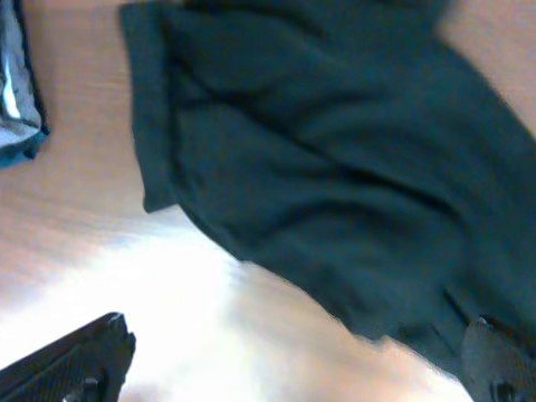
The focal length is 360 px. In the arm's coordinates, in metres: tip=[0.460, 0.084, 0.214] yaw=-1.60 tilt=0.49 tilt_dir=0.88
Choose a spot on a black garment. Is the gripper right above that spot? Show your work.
Black garment: at (338, 150)
Going straight down, the gripper lands at: (402, 211)
Gap right in the image ≈ -0.055 m
Gap up in the image ≈ 0.048 m
Image right, in the arm's axes = (cos(yaw), sin(yaw)) = (cos(-1.60), sin(-1.60)) = (-0.029, -1.000)
Image up, in the arm's axes = (-sin(yaw), cos(yaw)) = (1.000, -0.029)
Move = gap right * image right + gap up * image up = -0.055 * (-0.029, -1.000) + 0.048 * (1.000, -0.029) = (0.050, 0.054) m
Goal = tip + move = (0.460, 0.084) + (0.050, 0.054) = (0.510, 0.138) m
Length of the move = sqrt(0.050^2 + 0.054^2) = 0.074 m
Lined up (within 0.02 m)? 0.074 >= 0.02, so no
